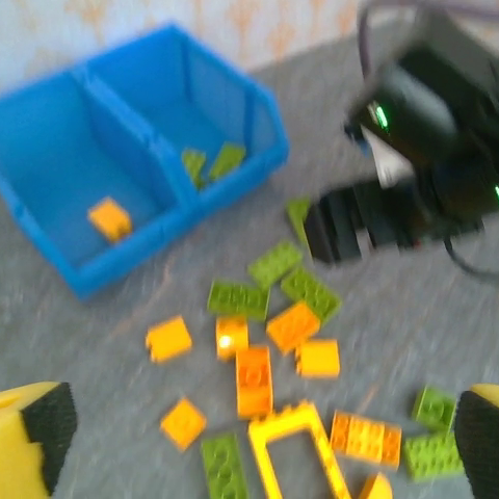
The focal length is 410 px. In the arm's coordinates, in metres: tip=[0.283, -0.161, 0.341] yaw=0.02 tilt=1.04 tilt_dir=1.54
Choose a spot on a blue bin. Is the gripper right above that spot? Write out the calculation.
Blue bin: pixel (120, 265)
Spot straight below the gripper: (239, 487)
Error right in the image ≈ -0.135 m
Error up in the image ≈ 0.205 m
Image right, in the arm's axes = (cos(yaw), sin(yaw)) = (cos(0.02), sin(0.02)) = (1.000, 0.020)
Image up, in the arm's axes = (-sin(yaw), cos(yaw)) = (-0.020, 1.000)
Move = error right × image right + error up × image up = -0.135 × (1.000, 0.020) + 0.205 × (-0.020, 1.000) = (-0.139, 0.202) m
Goal = tip + move = (0.283, -0.161) + (-0.139, 0.202) = (0.144, 0.041) m
Distance to move = √((-0.139)² + 0.202²) = 0.245 m
Lined up (within 0.02 m)? 0.245 ≥ 0.02, so no
